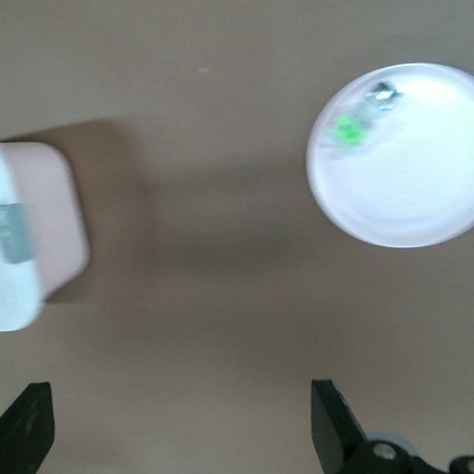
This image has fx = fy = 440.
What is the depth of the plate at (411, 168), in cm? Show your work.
True size ≈ 18.4 cm
Edge pixels: (411, 64), (411, 246)
Apparent size = 246 - 64 = 182 px
Distance from the camera = focal length · true size / apparent size = 440 · 18.4 / 182 = 44.5 cm
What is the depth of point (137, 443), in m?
0.700
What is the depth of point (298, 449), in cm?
59.2
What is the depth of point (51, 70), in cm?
58.2
